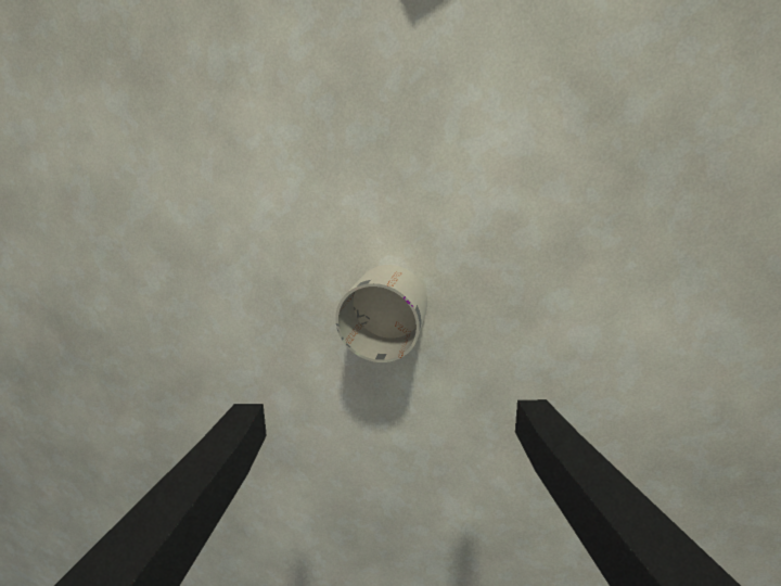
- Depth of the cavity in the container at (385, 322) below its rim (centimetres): 2
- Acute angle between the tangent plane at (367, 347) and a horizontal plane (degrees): 90
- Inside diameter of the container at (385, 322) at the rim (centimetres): 3
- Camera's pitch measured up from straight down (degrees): 24
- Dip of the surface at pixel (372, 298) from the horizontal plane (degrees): 0
